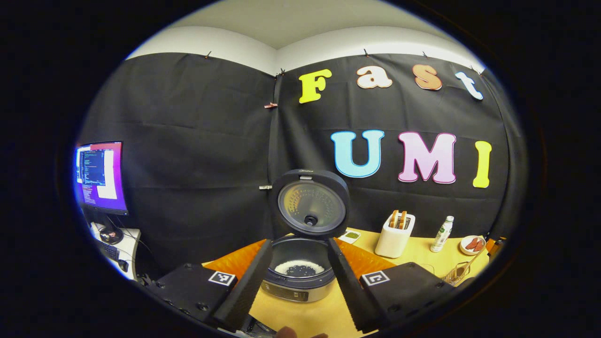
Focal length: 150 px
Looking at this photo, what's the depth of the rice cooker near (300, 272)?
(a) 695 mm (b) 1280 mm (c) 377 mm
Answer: (c)
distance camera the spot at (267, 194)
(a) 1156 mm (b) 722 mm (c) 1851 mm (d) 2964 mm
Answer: (a)
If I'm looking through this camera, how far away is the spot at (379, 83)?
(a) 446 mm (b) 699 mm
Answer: (b)
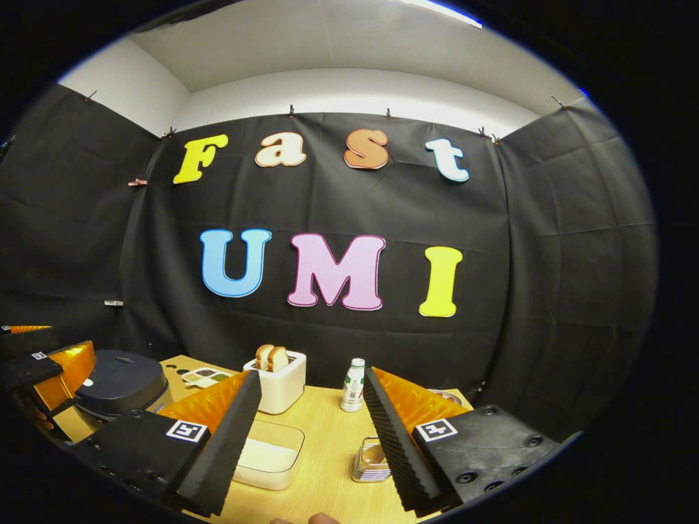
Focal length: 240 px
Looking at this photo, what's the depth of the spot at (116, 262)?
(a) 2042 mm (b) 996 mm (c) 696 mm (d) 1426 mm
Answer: (c)
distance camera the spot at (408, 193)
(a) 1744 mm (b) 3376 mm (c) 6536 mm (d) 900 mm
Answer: (d)
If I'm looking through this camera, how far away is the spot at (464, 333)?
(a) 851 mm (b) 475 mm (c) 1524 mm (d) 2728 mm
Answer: (a)
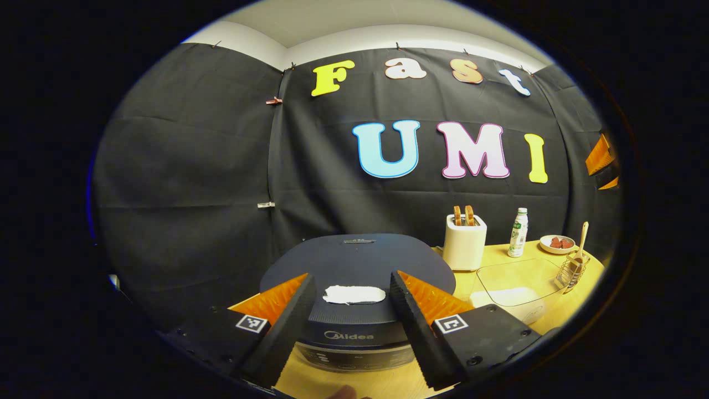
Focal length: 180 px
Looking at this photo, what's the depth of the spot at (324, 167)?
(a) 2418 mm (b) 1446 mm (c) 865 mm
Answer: (c)
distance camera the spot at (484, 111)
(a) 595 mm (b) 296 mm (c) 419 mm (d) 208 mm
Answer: (a)
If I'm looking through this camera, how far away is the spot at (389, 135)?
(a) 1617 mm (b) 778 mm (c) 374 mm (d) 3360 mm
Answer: (b)
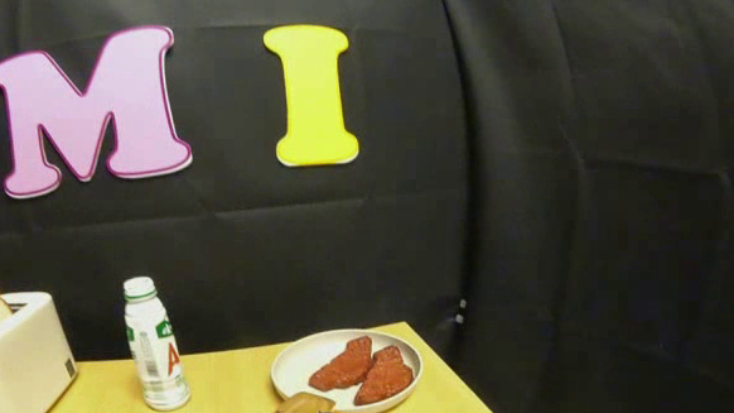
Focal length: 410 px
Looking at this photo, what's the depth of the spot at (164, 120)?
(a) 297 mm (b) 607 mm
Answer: (b)
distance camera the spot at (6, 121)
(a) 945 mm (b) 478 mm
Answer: (b)
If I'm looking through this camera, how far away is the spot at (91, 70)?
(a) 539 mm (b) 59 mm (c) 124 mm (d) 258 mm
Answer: (a)
